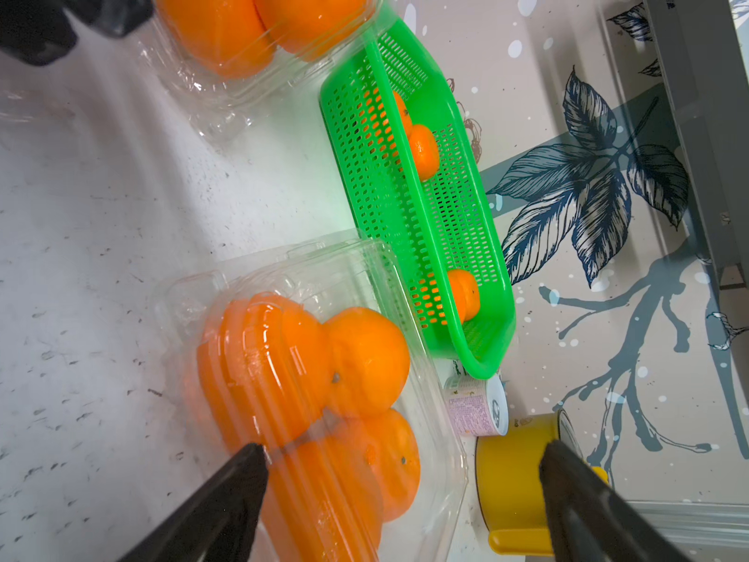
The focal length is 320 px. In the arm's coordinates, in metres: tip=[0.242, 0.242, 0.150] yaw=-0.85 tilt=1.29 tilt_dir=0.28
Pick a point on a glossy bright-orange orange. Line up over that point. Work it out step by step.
Glossy bright-orange orange: pixel (371, 354)
Spot straight below the gripper: (178, 472)
Error right in the picture ≈ 0.062 m
Error up in the picture ≈ 0.064 m
Picture right, in the arm's axes = (cos(yaw), sin(yaw)) = (cos(-0.85), sin(-0.85)) = (0.660, -0.751)
Picture up, in the arm's axes = (-sin(yaw), cos(yaw)) = (0.751, 0.660)
Move = error right · picture right + error up · picture up = 0.062 · (0.660, -0.751) + 0.064 · (0.751, 0.660) = (0.089, -0.004) m
Goal = tip + move = (0.242, 0.242) + (0.089, -0.004) = (0.331, 0.238) m
Length of the move = √(0.089² + (-0.004)²) = 0.089 m
Lined up already (within 0.02 m)? 0.089 ≥ 0.02, so no
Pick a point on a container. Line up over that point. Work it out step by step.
Container: pixel (327, 483)
Spot straight below the gripper: (178, 472)
Error right in the picture ≈ 0.034 m
Error up in the picture ≈ -0.004 m
Picture right, in the arm's axes = (cos(yaw), sin(yaw)) = (cos(-0.85), sin(-0.85)) = (0.660, -0.751)
Picture up, in the arm's axes = (-sin(yaw), cos(yaw)) = (0.751, 0.660)
Move = error right · picture right + error up · picture up = 0.034 · (0.660, -0.751) + (-0.004) · (0.751, 0.660) = (0.019, -0.028) m
Goal = tip + move = (0.242, 0.242) + (0.019, -0.028) = (0.261, 0.214) m
Length of the move = √(0.019² + (-0.028)²) = 0.034 m
Lined up already (within 0.02 m)? 0.034 ≥ 0.02, so no
